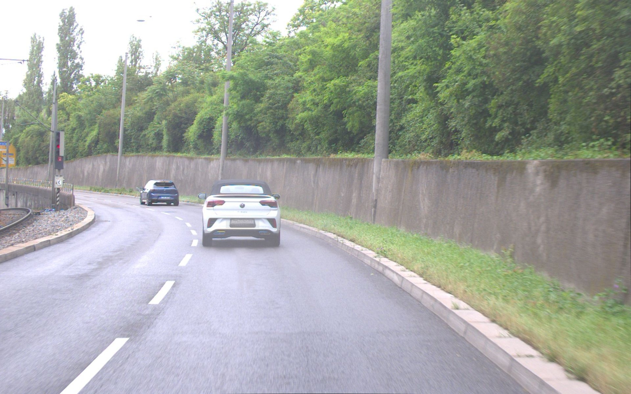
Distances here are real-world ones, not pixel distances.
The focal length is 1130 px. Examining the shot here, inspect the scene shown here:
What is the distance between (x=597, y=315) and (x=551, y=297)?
101cm

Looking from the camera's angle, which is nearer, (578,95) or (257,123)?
(578,95)

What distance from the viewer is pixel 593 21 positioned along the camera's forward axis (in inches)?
609

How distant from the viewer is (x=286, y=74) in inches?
2186

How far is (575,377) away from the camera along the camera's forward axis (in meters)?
7.71

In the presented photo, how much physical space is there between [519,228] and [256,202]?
375 inches

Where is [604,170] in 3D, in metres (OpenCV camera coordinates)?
(3.16, -0.24, 12.23)

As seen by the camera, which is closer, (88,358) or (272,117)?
(88,358)

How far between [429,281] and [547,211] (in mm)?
1825

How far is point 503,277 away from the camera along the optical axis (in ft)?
44.1

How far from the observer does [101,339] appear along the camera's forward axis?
10666 millimetres

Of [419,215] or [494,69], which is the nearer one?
[494,69]

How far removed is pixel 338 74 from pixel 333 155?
3.24 m

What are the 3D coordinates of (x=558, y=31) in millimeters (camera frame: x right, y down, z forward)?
(3588, -2355, 16479)

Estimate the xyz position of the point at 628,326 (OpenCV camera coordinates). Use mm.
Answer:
(2619, 1099, 9357)

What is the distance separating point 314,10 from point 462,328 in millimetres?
68045

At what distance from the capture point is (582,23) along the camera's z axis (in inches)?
649

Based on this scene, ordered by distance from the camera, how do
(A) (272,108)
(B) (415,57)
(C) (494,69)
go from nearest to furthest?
(C) (494,69) → (B) (415,57) → (A) (272,108)

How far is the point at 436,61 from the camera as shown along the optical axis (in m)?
27.6

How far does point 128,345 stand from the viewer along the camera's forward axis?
1026 cm

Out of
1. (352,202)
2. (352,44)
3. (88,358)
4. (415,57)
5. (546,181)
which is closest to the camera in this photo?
(88,358)

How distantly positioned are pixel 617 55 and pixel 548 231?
8.90 ft

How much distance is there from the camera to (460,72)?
2758 cm
